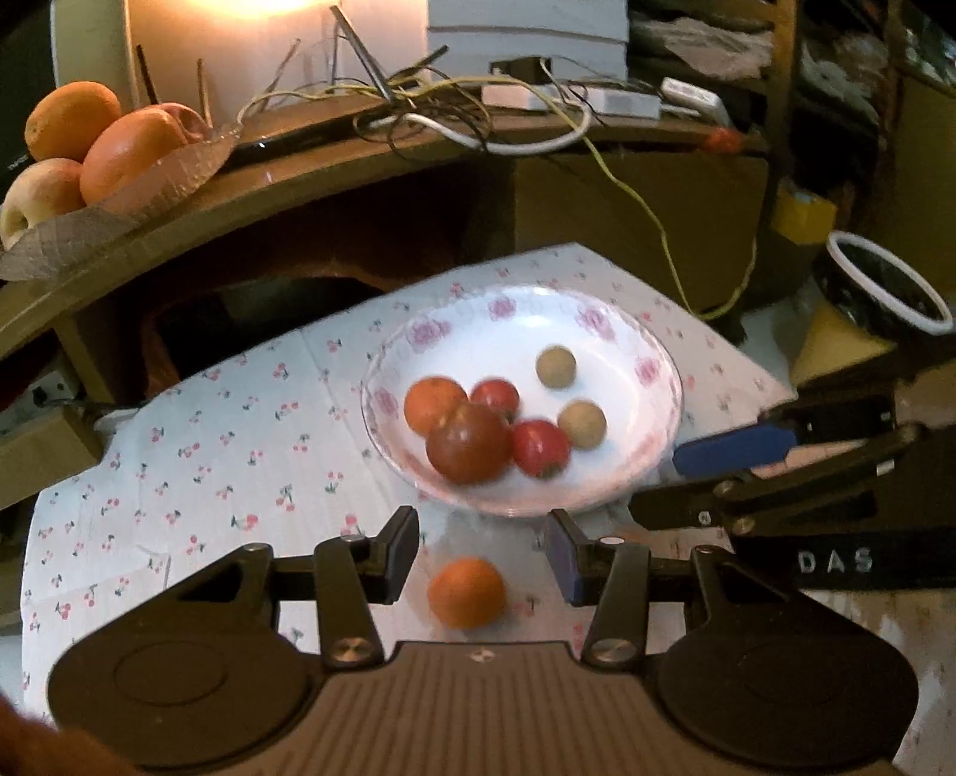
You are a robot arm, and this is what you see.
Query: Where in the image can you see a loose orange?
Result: [468, 591]
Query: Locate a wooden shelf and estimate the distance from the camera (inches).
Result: [371, 156], 11.0 inches
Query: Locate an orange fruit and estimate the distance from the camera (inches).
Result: [434, 403], 9.4 inches
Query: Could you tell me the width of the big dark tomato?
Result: 1.6 inches
